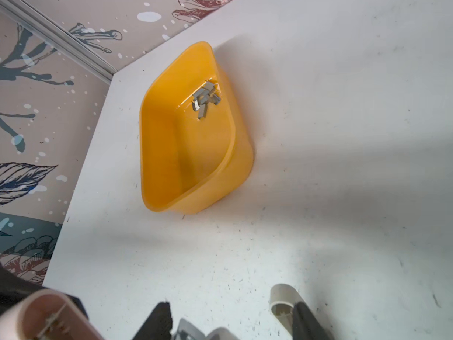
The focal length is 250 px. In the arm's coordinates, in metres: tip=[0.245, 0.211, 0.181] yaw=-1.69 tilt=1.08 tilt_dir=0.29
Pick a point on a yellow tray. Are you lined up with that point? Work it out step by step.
Yellow tray: at (194, 153)
Going straight down, the gripper lands at: (347, 310)
Error right in the image ≈ -0.189 m
Error up in the image ≈ 0.213 m
Image right, in the arm's axes = (cos(yaw), sin(yaw)) = (cos(-1.69), sin(-1.69)) = (-0.119, -0.993)
Image up, in the arm's axes = (-sin(yaw), cos(yaw)) = (0.993, -0.119)
Move = error right × image right + error up × image up = -0.189 × (-0.119, -0.993) + 0.213 × (0.993, -0.119) = (0.234, 0.162) m
Goal = tip + move = (0.245, 0.211) + (0.234, 0.162) = (0.479, 0.373) m
Length of the move = √(0.234² + 0.162²) = 0.285 m
Lined up (within 0.02 m)? 0.285 ≥ 0.02, so no
